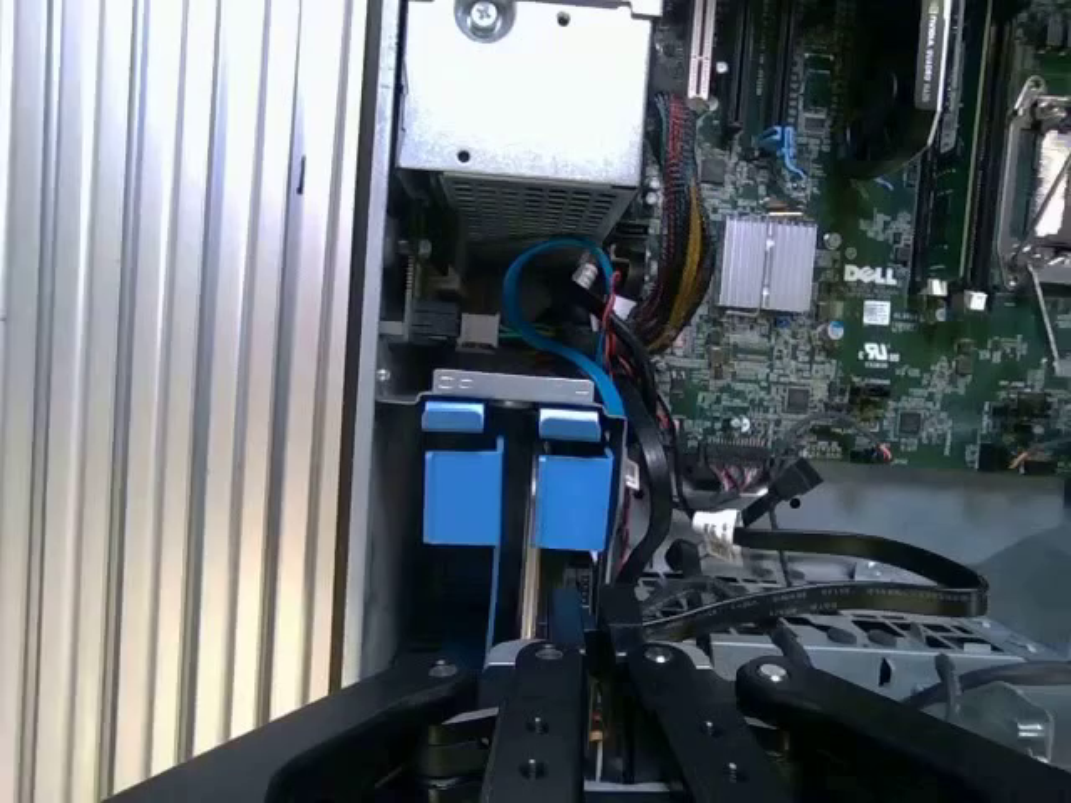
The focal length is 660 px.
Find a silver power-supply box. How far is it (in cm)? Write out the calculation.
Pixel: (522, 92)
Edge pixels: (400, 122), (643, 122)
Apparent size = 643 - 400 = 243 px
Physical size ≈ 6.2 cm
Distance from the camera = focal length × physical size / apparent size = 660 × 6.2 / 243 = 16.8 cm
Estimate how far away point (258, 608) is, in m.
0.339
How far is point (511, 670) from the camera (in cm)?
11.1
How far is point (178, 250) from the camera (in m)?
0.327
